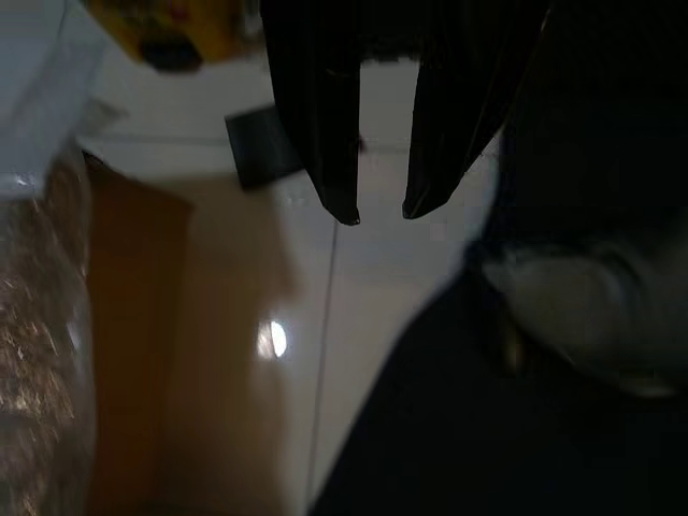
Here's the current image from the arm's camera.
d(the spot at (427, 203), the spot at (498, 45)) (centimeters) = 4.1
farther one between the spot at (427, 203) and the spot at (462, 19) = spot at (427, 203)
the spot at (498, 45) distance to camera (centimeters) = 6.7
